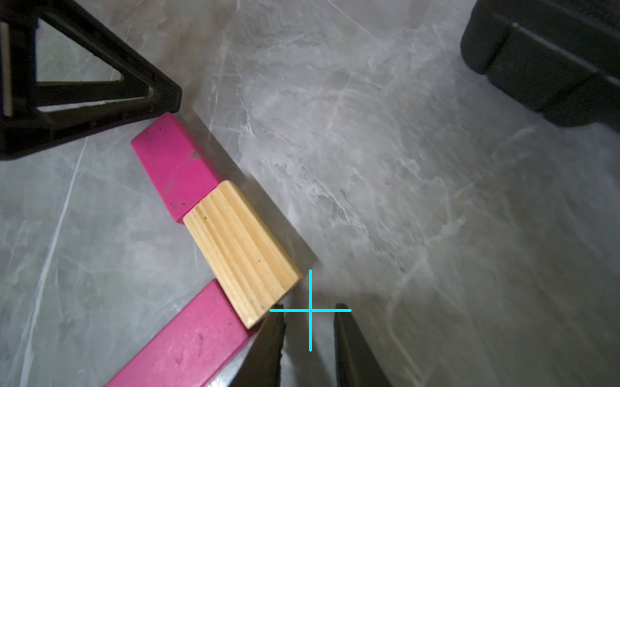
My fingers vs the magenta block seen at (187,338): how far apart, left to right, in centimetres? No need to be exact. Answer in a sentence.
Lining my fingers up with the magenta block seen at (187,338) takes a sideways move of 5 cm to the left.
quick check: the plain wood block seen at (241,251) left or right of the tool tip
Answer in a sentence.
The lateral correction needed for the plain wood block seen at (241,251) is to the left.
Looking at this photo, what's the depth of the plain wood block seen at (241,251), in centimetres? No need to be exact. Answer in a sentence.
The picture puts the plain wood block seen at (241,251) at a depth of 10 cm.
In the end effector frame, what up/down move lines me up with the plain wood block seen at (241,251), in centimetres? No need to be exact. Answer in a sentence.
To bring the jaws onto the plain wood block seen at (241,251) vertically in the wrist view, the gripper should travel 2 cm up.
